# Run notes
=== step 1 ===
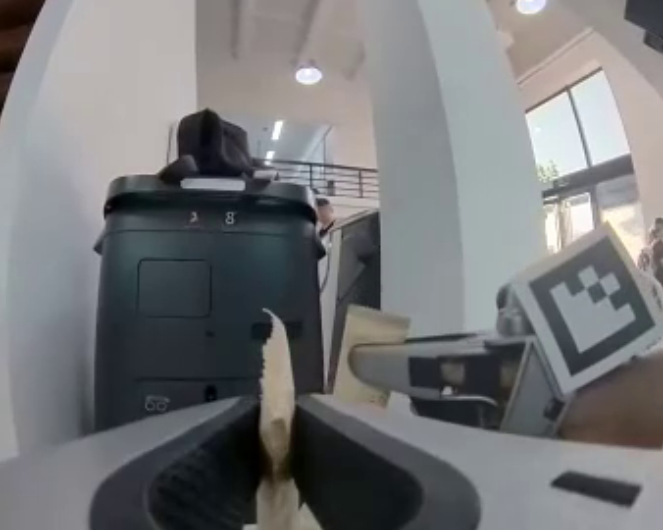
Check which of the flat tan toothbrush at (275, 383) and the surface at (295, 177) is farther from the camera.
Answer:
The surface at (295, 177)
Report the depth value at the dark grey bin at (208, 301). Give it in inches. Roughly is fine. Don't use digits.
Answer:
Twenty-two inches
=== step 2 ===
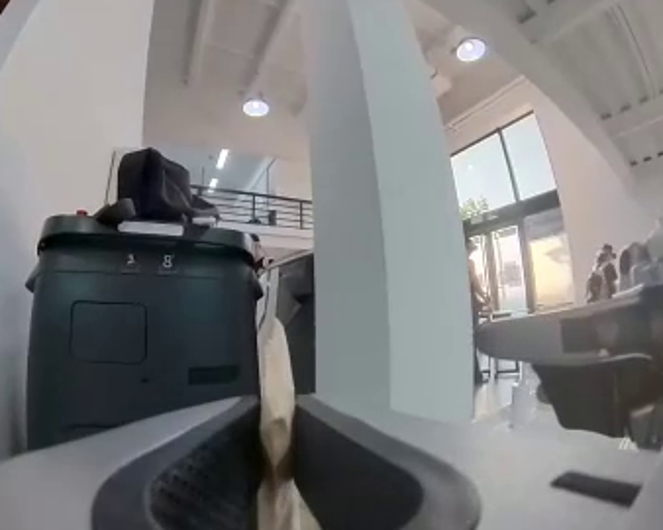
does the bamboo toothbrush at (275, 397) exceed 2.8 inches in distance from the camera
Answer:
Yes
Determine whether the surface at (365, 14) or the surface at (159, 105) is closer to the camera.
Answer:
The surface at (365, 14)
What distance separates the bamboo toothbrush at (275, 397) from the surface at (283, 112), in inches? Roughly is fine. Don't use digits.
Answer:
Two hundred seventy-four inches
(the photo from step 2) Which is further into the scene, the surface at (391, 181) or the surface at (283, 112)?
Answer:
The surface at (283, 112)
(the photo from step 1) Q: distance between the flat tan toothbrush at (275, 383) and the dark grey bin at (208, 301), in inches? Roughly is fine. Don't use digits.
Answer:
Twenty inches
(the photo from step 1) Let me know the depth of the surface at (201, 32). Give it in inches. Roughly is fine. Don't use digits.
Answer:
One hundred sixty-nine inches
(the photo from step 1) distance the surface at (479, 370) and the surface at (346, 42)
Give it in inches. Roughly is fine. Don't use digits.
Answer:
Two hundred fifty-nine inches
